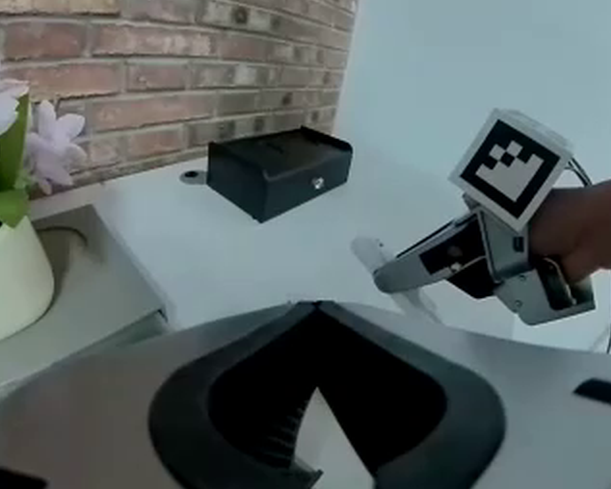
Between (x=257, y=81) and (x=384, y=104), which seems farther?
(x=384, y=104)

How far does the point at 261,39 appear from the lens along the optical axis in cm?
50.2

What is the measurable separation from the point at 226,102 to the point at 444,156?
0.603m

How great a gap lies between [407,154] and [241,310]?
0.707m

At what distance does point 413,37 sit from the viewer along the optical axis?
63.5 cm

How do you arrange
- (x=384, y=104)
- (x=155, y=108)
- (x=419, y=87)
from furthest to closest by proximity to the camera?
1. (x=384, y=104)
2. (x=419, y=87)
3. (x=155, y=108)

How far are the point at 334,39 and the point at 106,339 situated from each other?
32.83 inches

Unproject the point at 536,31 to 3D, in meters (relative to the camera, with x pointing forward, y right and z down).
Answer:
(0.457, 0.568, -0.471)

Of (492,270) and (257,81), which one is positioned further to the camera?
(257,81)

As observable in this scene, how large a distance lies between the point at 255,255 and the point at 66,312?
221mm

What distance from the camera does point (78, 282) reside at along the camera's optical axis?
0.736 ft

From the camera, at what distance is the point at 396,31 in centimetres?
65.1

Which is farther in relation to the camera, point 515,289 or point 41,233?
point 41,233

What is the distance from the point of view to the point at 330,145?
0.556 meters

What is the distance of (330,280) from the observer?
369mm

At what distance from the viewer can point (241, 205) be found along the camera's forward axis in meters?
0.443

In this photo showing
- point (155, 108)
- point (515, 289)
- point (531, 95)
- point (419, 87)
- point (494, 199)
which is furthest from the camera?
point (419, 87)

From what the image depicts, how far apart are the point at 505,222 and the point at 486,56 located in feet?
2.198

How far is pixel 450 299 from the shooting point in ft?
1.239

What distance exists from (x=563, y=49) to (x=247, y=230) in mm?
811

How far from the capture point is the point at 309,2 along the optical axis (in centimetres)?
53.1

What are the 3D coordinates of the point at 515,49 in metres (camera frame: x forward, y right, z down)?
(0.507, 0.527, -0.447)

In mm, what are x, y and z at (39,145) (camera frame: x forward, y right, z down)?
(180, -218, -66)
